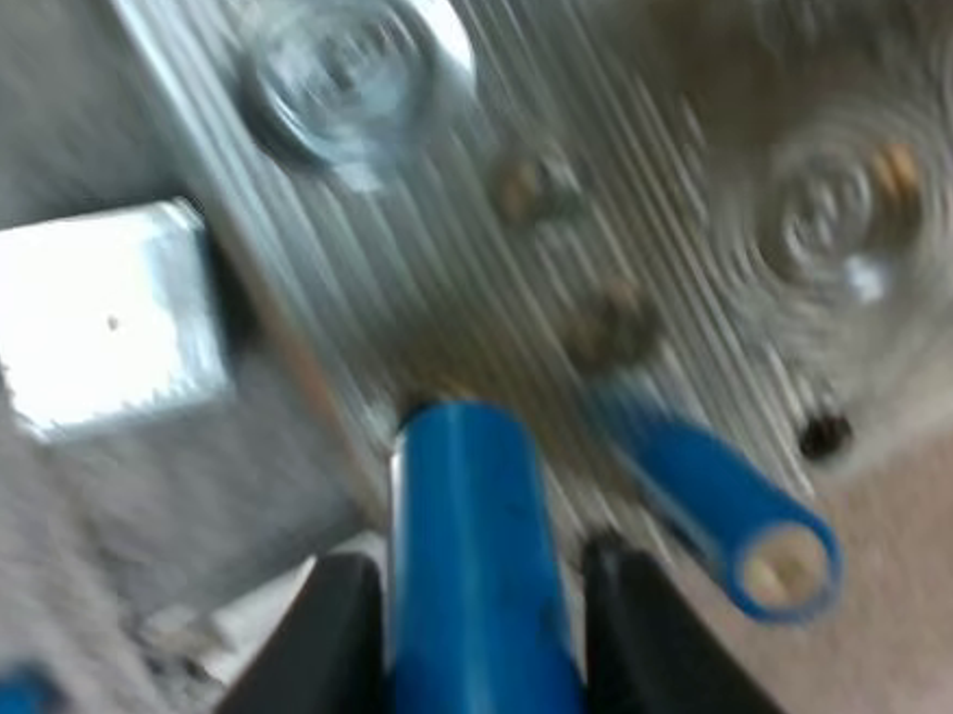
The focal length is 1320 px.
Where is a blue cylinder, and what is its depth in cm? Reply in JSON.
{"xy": [486, 678], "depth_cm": 9.7}
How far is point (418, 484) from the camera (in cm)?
12.9
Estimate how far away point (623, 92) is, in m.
0.233
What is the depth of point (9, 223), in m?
0.278
